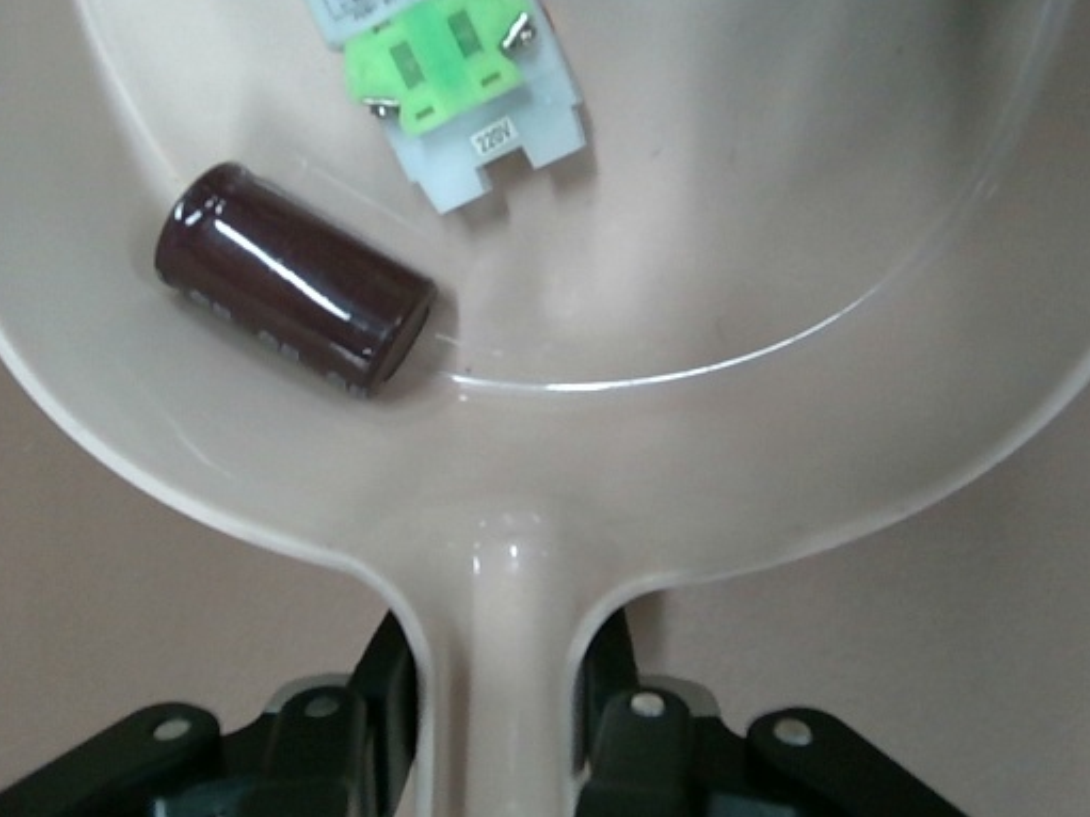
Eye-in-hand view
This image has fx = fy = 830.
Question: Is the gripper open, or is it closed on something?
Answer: It is closed around the handle of the pale, round pan-like object.

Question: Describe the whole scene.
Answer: A black two-fingered gripper is at the handle of a shiny, pale, round pan-like dish. Inside the dish are a dark brown cylinder and a bright green and pale blue plastic part with metal contacts. Beneath it all is a plain greyish-brown surface.

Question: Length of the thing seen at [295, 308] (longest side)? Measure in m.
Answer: Approx. 0.057 m.

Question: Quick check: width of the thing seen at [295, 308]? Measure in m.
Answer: Approx. 0.030 m.

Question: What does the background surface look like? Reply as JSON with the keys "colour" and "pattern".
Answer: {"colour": "greyish brown", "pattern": "plain"}

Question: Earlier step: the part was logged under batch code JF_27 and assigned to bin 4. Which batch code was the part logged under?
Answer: Batch code JF_27

